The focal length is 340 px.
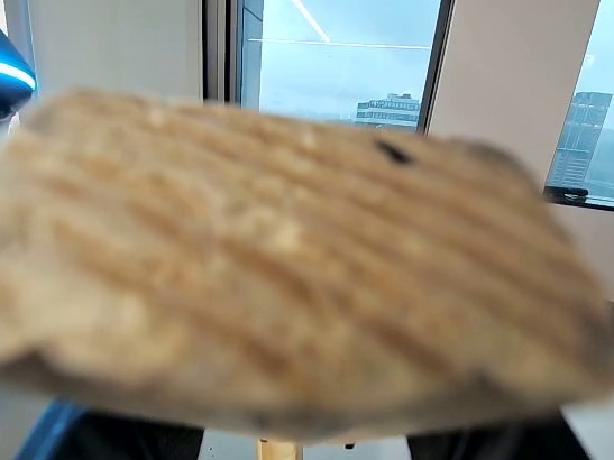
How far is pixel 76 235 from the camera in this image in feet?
0.229

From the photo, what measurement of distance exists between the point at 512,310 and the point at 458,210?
27 mm

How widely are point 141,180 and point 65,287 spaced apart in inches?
1.05

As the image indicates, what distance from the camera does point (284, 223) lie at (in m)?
0.066

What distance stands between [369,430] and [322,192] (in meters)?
0.046

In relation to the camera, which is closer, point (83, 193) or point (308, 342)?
point (308, 342)

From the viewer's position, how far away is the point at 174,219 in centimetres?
6.7

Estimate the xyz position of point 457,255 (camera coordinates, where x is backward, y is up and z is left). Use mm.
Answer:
(-67, -5, -30)

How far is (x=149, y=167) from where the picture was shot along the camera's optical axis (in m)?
0.078

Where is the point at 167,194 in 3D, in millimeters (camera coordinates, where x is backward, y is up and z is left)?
(-71, 7, 29)

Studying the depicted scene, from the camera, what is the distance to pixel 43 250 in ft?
0.222

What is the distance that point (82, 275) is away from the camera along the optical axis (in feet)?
0.212

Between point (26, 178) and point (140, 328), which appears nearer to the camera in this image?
point (140, 328)

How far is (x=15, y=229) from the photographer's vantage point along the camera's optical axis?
71 mm

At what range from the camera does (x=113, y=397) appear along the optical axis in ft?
0.183

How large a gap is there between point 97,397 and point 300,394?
3.3 centimetres

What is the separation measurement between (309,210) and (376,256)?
1.7cm

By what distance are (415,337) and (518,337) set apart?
0.059 feet

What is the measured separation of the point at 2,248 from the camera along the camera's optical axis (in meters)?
0.068

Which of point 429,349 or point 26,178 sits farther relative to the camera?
point 26,178

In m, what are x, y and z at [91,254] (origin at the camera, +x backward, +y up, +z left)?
(-0.067, -0.005, 0.042)
